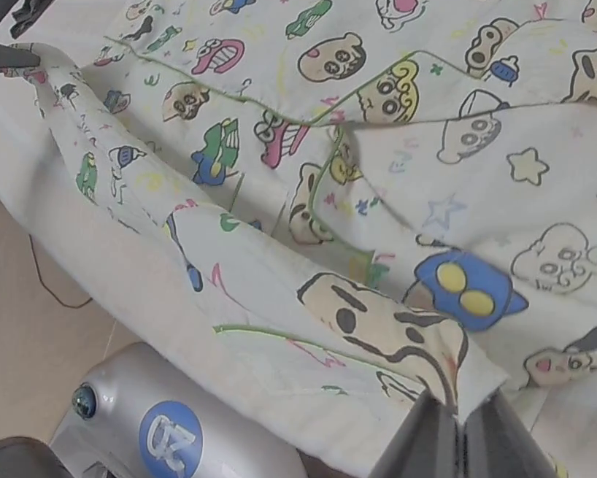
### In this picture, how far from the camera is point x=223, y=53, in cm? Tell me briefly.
Measured from the camera, point x=223, y=53 is 32.0 cm away.

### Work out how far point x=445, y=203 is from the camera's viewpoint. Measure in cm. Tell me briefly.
In this image, the depth of point x=445, y=203 is roughly 18.6 cm.

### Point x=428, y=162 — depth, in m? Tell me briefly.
Point x=428, y=162 sits 0.201 m from the camera.

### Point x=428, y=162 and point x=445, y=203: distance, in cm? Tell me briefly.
The actual distance between point x=428, y=162 and point x=445, y=203 is close to 2.9 cm.

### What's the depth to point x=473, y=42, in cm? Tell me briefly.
Along the camera's viewing axis, point x=473, y=42 is 20.1 cm out.

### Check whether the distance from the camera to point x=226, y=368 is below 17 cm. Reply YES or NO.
NO.

